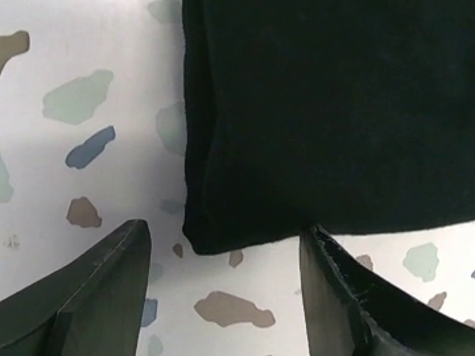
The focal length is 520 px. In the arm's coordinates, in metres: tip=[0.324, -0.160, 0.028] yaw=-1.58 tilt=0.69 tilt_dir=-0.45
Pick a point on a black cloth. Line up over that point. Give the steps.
Black cloth: at (425, 25)
Where the gripper would land: (209, 216)
Offset right in the picture ≈ 0.078 m
Offset up in the picture ≈ 0.059 m
Picture right, in the arm's axes = (cos(yaw), sin(yaw)) = (cos(-1.58), sin(-1.58)) = (-0.009, -1.000)
Picture up, in the arm's axes = (-sin(yaw), cos(yaw)) = (1.000, -0.009)
Move = offset right × picture right + offset up × picture up = 0.078 × (-0.009, -1.000) + 0.059 × (1.000, -0.009) = (0.058, -0.079) m
Target = tip + move = (0.324, -0.160) + (0.058, -0.079) = (0.382, -0.239) m
Length of the move = √(0.058² + (-0.079)²) = 0.098 m
Lined up before moving (within 0.02 m)? 0.098 ≥ 0.02, so no
